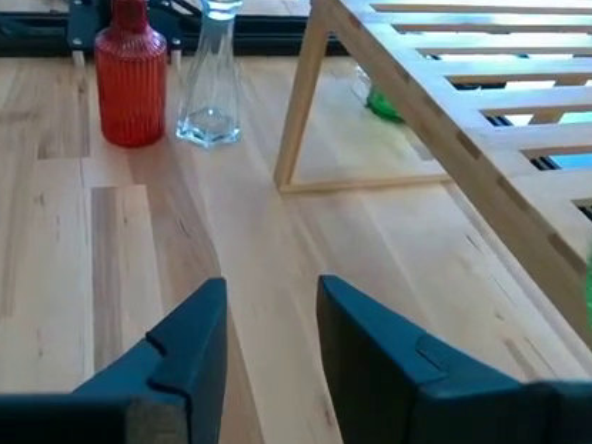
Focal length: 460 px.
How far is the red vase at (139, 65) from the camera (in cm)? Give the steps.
Real size ~ 5.6 cm
Edge pixels: (96, 65), (166, 65)
Apparent size = 166 - 96 = 70 px
Depth = focal length * real size / apparent size = 460 * 5.6 / 70 = 36.8 cm
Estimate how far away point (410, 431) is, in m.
0.061
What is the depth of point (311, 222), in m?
0.374
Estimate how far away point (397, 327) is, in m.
0.077
